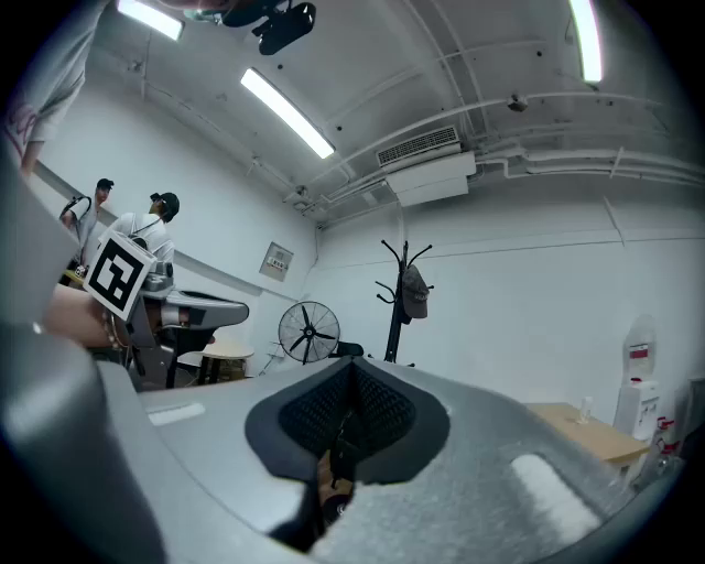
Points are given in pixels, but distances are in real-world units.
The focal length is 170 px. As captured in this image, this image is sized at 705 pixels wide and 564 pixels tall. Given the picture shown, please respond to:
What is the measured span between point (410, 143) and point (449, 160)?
16.96 inches

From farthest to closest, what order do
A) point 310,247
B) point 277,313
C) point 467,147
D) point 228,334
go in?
point 310,247
point 277,313
point 228,334
point 467,147

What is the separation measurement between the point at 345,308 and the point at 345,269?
626mm

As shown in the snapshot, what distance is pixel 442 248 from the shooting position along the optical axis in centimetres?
173.7

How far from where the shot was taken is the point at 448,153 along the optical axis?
4.262ft

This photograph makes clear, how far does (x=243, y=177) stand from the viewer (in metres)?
2.085

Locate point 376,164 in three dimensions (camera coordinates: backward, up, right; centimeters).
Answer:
(-209.9, 162.2, 33.0)

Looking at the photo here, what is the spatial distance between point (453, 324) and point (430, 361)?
41.3 centimetres

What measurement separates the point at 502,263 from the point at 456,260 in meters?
0.467

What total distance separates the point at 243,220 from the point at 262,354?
2.065 metres

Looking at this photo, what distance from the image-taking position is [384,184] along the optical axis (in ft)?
6.891

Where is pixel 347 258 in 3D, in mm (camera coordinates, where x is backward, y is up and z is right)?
(-2588, 312, -87)

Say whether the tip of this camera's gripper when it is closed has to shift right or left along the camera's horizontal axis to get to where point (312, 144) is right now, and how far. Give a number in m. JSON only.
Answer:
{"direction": "left", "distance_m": 0.415}

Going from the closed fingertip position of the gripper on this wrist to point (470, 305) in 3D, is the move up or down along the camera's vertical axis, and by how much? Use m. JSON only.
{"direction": "down", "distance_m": 0.205}

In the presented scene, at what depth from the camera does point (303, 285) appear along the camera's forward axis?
2.950 meters

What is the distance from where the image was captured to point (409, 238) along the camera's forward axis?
2.058m

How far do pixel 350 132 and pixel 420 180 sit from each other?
3.548 ft

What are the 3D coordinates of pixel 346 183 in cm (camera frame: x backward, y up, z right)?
(-227.7, 140.9, -9.8)

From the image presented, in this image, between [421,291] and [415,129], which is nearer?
[421,291]

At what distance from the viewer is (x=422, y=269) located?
1.801 metres

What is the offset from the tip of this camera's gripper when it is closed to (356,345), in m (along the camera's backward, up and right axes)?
(-1.679, -0.700, 0.044)

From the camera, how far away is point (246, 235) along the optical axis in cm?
218.1

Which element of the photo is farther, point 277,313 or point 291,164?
point 277,313

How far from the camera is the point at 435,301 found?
5.197 ft

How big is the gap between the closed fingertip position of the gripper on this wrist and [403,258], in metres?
0.921

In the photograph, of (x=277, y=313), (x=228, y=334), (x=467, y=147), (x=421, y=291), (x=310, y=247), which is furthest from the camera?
(x=310, y=247)

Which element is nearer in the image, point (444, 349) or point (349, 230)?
point (444, 349)
